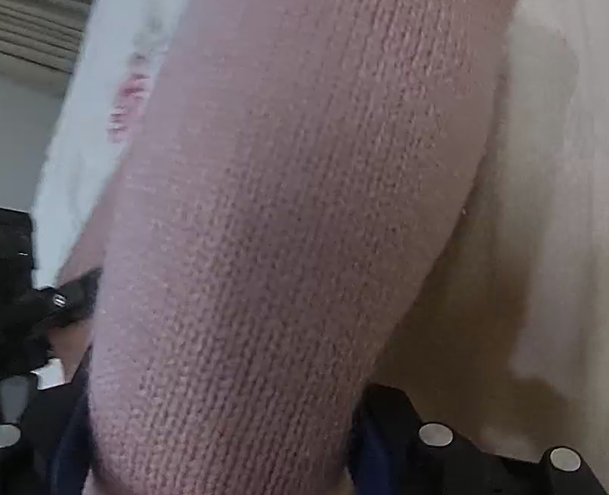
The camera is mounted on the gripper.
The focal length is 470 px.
Question: From where this photo was taken, how far away is the spot at (x=395, y=58) in cm? Format: JSON
Answer: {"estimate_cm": 8.1}

Question: From where this photo was taken, how far away is the spot at (x=301, y=317) in cm? Format: JSON
Answer: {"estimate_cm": 8.4}

Question: From where this photo was taken, how far away is the spot at (x=546, y=66) in cm? Format: JSON
Answer: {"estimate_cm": 15.5}

Question: From where this photo was taken, how far away is the spot at (x=535, y=261) in cm? Format: JSON
Answer: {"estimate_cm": 14.9}

Question: From where this photo was taken, how far away is the spot at (x=194, y=287) in cm? Format: JSON
Answer: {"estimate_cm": 8.3}

